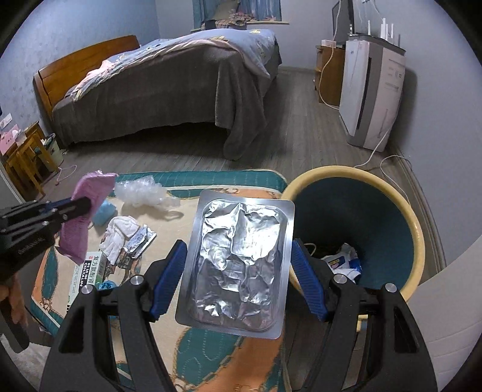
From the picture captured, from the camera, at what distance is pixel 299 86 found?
1.619 meters

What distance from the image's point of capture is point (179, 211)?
0.302 m

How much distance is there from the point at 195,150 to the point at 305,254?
838 millimetres

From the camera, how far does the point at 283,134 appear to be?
0.905 metres

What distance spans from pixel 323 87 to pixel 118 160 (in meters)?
1.532

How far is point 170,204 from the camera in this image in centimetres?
29.1

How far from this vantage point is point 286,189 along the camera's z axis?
0.271 meters

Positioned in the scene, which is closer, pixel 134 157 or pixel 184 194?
pixel 184 194

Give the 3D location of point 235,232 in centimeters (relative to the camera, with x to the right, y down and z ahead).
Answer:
(-0.2, 2.2, 11.5)

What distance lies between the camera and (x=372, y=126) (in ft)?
2.291

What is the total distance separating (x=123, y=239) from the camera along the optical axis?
0.877ft

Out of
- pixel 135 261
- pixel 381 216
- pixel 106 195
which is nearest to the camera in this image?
pixel 106 195

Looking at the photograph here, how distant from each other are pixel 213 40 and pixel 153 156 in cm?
62.3

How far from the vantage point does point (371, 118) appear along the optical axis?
672mm

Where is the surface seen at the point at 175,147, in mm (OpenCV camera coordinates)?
(-329, -258, 895)

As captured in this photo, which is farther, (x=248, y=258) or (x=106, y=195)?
(x=106, y=195)

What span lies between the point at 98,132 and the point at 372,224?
1517 millimetres
